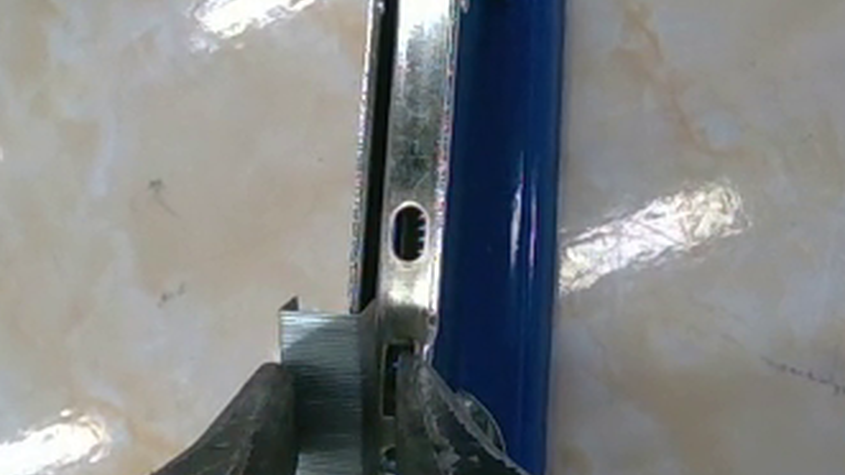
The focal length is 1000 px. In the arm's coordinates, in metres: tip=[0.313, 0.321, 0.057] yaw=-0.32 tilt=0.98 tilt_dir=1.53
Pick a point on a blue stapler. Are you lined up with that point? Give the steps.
Blue stapler: at (455, 261)
Going straight down, the gripper lands at: (347, 386)
Offset right in the image ≈ 0.011 m
Offset up in the image ≈ 0.020 m
Image right, in the arm's axes = (cos(yaw), sin(yaw)) = (cos(-0.32), sin(-0.32)) = (0.949, -0.315)
Image up, in the arm's axes = (-sin(yaw), cos(yaw)) = (0.315, 0.949)
Move = offset right × image right + offset up × image up = 0.011 × (0.949, -0.315) + 0.020 × (0.315, 0.949) = (0.017, 0.016) m
New position = tip + move = (0.313, 0.321) + (0.017, 0.016) = (0.330, 0.337) m
Length of the move = √(0.017² + 0.016²) = 0.023 m
Lined up (within 0.02 m)? 0.023 ≥ 0.02, so no
